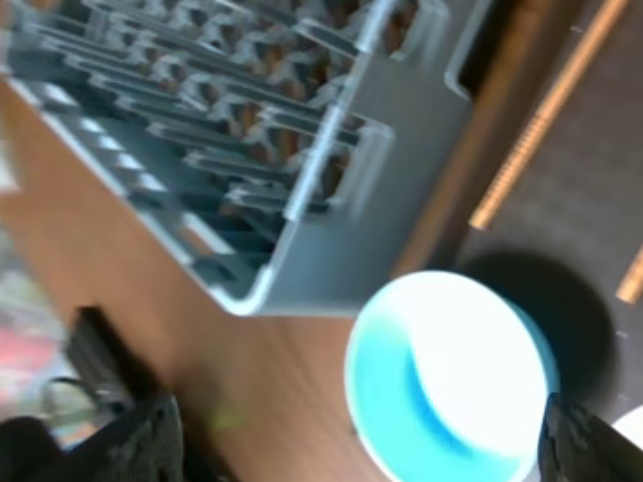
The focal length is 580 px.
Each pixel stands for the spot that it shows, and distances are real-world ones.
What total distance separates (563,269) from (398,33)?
0.507 feet

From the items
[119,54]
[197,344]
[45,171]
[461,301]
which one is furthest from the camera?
[45,171]

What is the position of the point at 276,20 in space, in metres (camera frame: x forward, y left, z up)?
(0.443, 0.034, 0.169)

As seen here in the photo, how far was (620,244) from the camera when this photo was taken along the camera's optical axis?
28.8 cm

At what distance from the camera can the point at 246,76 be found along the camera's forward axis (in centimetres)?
46.2

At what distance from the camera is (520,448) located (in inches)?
11.81

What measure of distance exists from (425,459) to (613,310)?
0.13m

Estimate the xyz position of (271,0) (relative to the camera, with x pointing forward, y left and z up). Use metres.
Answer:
(0.466, 0.040, 0.193)

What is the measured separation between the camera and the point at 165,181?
471 millimetres

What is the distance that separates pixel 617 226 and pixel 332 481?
25.8cm

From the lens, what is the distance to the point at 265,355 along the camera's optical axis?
1.519 feet

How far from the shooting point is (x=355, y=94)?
29.1cm

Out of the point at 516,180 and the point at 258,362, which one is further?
the point at 258,362

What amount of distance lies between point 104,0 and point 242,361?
40.6 centimetres

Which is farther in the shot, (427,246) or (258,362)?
(258,362)

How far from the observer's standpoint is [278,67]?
1.442ft

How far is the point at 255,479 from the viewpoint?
0.47 metres

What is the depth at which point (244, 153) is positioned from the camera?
1.529 feet

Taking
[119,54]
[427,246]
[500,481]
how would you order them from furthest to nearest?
[119,54] → [427,246] → [500,481]

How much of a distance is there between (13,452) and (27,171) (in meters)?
0.47

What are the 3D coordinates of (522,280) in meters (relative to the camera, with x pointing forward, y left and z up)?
(0.322, -0.113, -0.022)

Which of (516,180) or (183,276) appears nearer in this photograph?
(516,180)

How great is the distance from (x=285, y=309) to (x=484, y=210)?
0.428 ft
